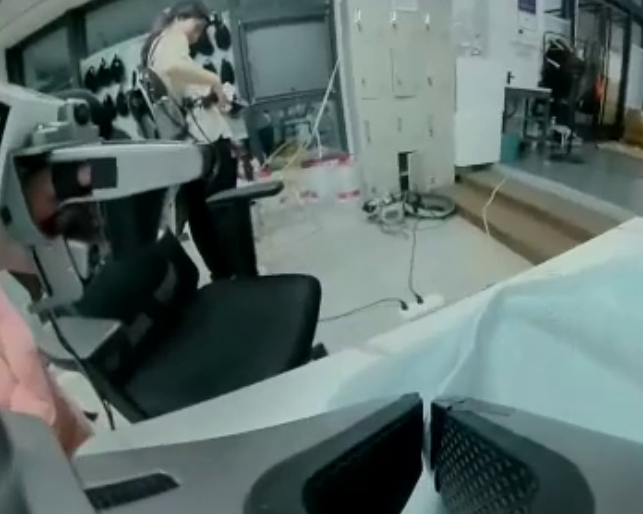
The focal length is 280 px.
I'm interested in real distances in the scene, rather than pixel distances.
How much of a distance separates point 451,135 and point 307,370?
2625 mm

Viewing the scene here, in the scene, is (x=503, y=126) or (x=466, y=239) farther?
(x=503, y=126)

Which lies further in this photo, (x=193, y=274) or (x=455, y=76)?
(x=455, y=76)

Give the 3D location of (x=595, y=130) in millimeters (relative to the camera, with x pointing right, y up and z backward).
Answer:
(4012, 2101, -2688)

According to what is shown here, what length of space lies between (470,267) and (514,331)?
57.65 inches

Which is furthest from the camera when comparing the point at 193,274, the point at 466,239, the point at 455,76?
the point at 455,76

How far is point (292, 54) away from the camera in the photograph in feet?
8.212

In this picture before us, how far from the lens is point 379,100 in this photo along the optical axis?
2.093 metres

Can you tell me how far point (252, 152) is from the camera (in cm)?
287.9

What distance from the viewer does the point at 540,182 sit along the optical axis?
1.756 meters

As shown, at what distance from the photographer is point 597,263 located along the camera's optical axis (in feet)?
0.623

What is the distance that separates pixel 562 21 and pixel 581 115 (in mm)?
1416

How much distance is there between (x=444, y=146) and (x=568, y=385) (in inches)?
102.25

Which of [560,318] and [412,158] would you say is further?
[412,158]

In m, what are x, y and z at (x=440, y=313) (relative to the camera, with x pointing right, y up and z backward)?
(0.092, -0.046, -0.205)

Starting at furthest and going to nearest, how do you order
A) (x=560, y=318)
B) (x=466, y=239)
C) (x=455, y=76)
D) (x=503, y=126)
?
1. (x=503, y=126)
2. (x=455, y=76)
3. (x=466, y=239)
4. (x=560, y=318)

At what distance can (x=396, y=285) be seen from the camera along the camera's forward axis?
1504 millimetres

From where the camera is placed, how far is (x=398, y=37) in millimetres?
1855

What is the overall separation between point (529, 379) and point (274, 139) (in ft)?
9.976

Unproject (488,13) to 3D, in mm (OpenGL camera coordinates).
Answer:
(1431, 2524, -1946)

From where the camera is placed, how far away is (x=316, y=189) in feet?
8.133

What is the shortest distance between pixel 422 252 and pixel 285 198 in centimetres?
137.3

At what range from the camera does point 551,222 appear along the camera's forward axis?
138.6 centimetres
